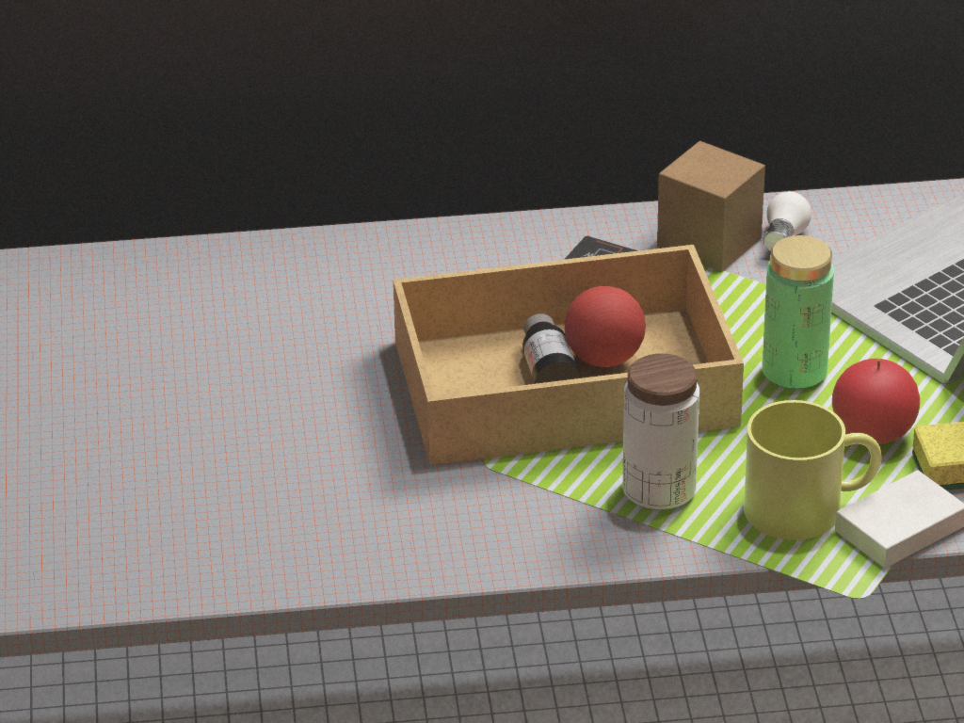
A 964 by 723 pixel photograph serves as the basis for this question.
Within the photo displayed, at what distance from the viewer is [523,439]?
302.4 cm

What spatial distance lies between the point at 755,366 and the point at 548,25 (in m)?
0.52

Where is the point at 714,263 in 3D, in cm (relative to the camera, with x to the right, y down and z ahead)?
(23.6, -10.0, 326.7)

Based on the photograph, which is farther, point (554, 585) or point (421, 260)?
point (421, 260)

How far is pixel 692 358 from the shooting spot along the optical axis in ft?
10.32

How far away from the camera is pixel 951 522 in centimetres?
292.2

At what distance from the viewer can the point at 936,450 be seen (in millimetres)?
2979

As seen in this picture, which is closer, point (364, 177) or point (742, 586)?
point (742, 586)

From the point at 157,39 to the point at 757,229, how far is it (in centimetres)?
66.6

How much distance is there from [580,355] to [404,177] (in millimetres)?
516

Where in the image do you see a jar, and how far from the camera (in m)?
(660, 431), 2.902 m

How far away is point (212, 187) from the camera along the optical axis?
352.5 cm

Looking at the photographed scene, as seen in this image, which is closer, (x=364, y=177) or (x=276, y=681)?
(x=364, y=177)

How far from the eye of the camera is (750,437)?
2.90m

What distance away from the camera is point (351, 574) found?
2.90m

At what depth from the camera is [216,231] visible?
3.56 metres

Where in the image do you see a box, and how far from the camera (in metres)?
(900,519), 2.912 metres

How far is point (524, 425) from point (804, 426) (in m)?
0.26

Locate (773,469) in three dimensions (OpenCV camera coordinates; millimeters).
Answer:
(261, 96, 2887)
